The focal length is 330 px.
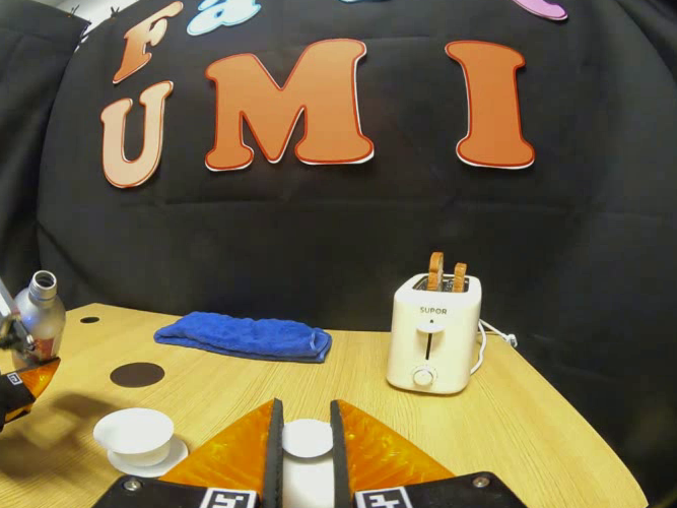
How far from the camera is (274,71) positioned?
0.560 meters

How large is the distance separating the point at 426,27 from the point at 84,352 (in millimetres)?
987

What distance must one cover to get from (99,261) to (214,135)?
1.793 ft

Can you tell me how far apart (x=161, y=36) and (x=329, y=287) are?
0.933 metres

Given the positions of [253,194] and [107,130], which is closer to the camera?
[253,194]

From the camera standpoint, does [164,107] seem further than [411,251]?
Yes

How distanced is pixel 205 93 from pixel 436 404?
2.640ft

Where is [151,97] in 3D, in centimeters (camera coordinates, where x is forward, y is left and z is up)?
(64.8, 47.1, 47.4)

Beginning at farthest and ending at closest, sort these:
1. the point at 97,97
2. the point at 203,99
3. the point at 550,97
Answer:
the point at 97,97
the point at 203,99
the point at 550,97

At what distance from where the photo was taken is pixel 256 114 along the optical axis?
0.584m

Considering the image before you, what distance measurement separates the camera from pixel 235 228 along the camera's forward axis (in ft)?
2.133

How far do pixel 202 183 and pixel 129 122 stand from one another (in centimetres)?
35.7

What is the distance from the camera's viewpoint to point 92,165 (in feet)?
2.366

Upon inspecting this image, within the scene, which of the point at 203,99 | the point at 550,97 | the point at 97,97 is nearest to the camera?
the point at 550,97

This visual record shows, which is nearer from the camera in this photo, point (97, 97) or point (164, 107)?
point (164, 107)

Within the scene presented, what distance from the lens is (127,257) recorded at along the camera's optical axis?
2.393 feet

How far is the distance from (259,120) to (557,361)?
2.783 feet

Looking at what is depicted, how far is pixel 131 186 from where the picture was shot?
2.289ft

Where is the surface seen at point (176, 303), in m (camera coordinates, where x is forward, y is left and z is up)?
(0.720, 0.400, -0.138)

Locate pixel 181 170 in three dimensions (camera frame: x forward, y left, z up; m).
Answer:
(0.655, 0.354, 0.221)

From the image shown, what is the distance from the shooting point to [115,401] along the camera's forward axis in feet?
1.060

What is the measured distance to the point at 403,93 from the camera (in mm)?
512

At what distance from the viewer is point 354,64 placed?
20.31 inches
